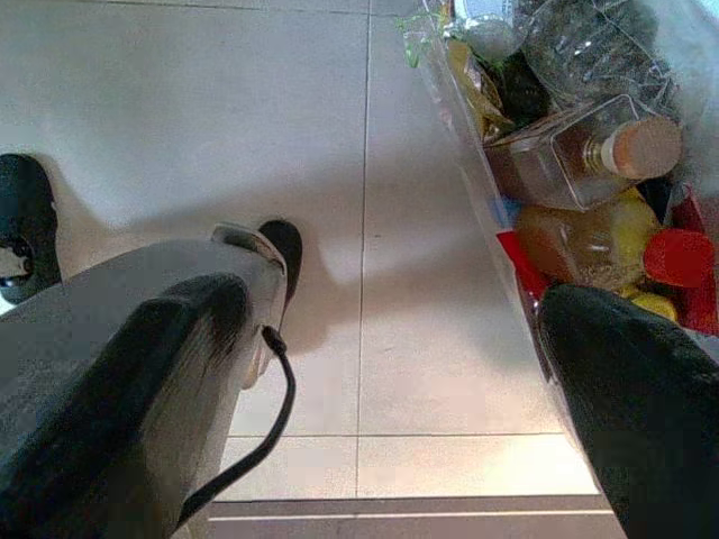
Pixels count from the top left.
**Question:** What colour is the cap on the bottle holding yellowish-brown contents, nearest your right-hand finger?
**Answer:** Bright red

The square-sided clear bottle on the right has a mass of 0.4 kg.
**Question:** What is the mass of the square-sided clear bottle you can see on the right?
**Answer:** 0.4 kg

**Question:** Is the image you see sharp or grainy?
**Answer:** Grainy

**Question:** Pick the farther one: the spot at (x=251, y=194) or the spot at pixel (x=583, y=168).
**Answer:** the spot at (x=251, y=194)

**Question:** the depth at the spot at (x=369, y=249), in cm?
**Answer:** 64.5 cm

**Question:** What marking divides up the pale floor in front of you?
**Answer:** Thin, straight dark lines

